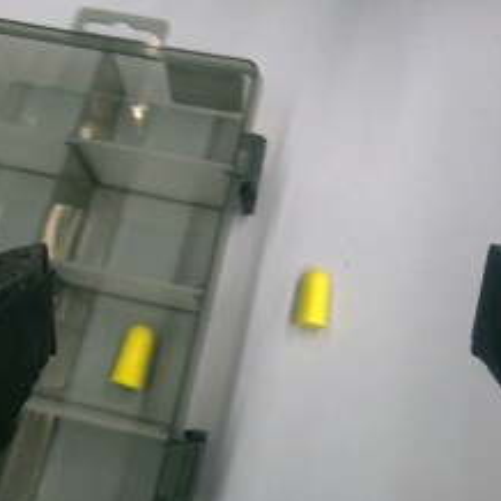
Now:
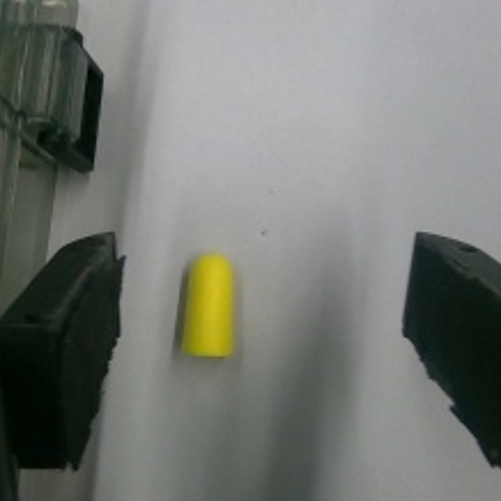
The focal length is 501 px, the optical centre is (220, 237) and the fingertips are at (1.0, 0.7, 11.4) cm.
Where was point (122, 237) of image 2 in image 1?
[262, 256]
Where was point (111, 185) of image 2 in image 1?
[258, 224]
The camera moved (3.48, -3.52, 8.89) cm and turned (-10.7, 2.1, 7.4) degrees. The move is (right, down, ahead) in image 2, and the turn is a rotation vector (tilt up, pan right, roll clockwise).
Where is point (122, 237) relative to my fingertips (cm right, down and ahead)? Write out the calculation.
Same point in image 1: (262, 256)
Lens distortion: small
With the camera's turn undone = (262, 256) rotated by (10.7, -2.1, -7.4) degrees = (240, 158)
Parallax in x = 240 − 122 = 118 px
Pixels from centre = 240 − 220 = 20 px
Depth = (focal length × move right − pixels from centre × move ahead) ÷ parallax = (501 × 3.48 − 20 × 8.89) ÷ 118 = (1743.48 − 177.8) ÷ 118 = 1565.68 ÷ 118 = 13.3 cm
Right of the camera = (x − centre x) × depth ÷ focal length = (122 − 220) × 13.3 ÷ 501 = -2.6 cm
Down from the camera = (y − centre y) × depth ÷ focal length = (237 − 237) × 13.3 ÷ 501 = 0.0 cm
Offset = (right, down, depth) − fingertips = (-2.6, 0.0, 13.3) − (1.0, 0.7, 11.4) = (-3.6, -0.7, 1.9) cm
If I closed now, would that point be between the fingertips? no
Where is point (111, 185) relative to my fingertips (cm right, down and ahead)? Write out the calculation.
Same point in image 1: (258, 224)
Lens distortion: small
With the camera's turn undone = (258, 224) rotated by (10.7, -2.1, -7.4) degrees = (232, 125)
Parallax in x = 232 − 111 = 121 px
Pixels from centre = 232 − 220 = 12 px
Depth = (focal length × move right − pixels from centre × move ahead) ÷ parallax = (501 × 3.48 − 12 × 8.89) ÷ 121 = (1743.48 − 106.68) ÷ 121 = 1636.8 ÷ 121 = 13.5 cm
Right of the camera = (x − centre x) × depth ÷ focal length = (111 − 220) × 13.5 ÷ 501 = -2.9 cm
Down from the camera = (y − centre y) × depth ÷ focal length = (185 − 237) × 13.5 ÷ 501 = -1.4 cm
Offset = (right, down, depth) − fingertips = (-2.9, -1.4, 13.5) − (1.0, 0.7, 11.4) = (-3.9, -2.1, 2.1) cm
If I closed now, would that point be between the fingertips? no
